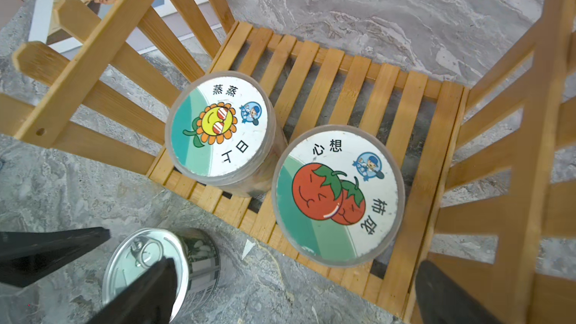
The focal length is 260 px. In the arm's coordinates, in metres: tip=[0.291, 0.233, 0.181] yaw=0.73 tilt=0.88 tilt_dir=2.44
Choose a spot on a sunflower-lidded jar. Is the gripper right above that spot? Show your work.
Sunflower-lidded jar: at (224, 139)
Going straight down, the gripper lands at: (313, 263)
Offset right in the image ≈ -0.062 m
Offset up in the image ≈ 0.074 m
Image right, in the arm's axes = (cos(yaw), sin(yaw)) = (cos(0.73), sin(0.73)) = (0.745, 0.667)
Image up, in the arm's axes = (-sin(yaw), cos(yaw)) = (-0.667, 0.745)
Move = offset right × image right + offset up × image up = -0.062 × (0.745, 0.667) + 0.074 × (-0.667, 0.745) = (-0.096, 0.014) m
New position = tip + move = (0.291, 0.233) + (-0.096, 0.014) = (0.195, 0.247) m
Distance to move = √((-0.096)² + 0.014²) = 0.097 m
Lined up (within 0.02 m)? 0.097 ≥ 0.02, so no
